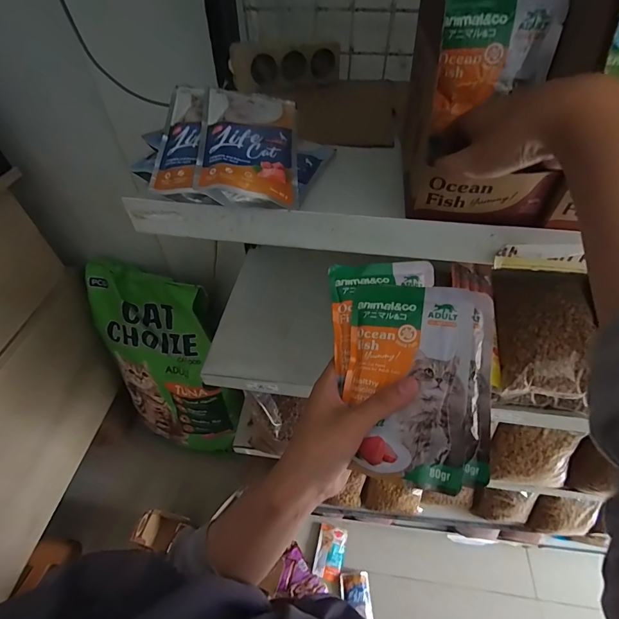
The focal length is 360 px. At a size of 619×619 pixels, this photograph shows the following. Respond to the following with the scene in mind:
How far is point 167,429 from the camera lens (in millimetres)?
1254

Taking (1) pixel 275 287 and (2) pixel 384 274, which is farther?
(1) pixel 275 287

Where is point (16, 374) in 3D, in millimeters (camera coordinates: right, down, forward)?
(-720, 158, 889)

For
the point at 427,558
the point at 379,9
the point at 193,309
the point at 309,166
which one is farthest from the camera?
the point at 427,558

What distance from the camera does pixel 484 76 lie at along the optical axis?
0.959 ft

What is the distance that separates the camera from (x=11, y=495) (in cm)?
89.4

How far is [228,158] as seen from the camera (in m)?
0.302

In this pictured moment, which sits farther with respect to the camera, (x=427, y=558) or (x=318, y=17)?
(x=427, y=558)

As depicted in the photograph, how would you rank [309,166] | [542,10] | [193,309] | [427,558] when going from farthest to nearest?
[427,558] > [193,309] > [309,166] > [542,10]

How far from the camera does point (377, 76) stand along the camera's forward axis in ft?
1.915

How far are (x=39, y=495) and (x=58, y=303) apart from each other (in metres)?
0.525

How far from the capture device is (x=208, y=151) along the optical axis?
1.002ft

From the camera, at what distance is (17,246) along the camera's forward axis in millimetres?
842

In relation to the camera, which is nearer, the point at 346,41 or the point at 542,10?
the point at 542,10

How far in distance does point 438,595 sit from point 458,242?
1.533 m

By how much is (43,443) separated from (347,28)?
3.916ft

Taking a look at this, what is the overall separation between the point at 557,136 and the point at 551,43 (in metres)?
0.137

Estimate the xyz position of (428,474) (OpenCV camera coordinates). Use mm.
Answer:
(83, 115, 251)

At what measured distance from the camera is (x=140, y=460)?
1438 mm

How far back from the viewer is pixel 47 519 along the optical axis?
102.2cm

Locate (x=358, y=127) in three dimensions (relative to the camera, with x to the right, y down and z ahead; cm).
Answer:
(9.0, -33.2, 66.1)

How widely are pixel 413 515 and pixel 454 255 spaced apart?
2.867 ft

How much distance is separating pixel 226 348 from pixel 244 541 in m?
0.383
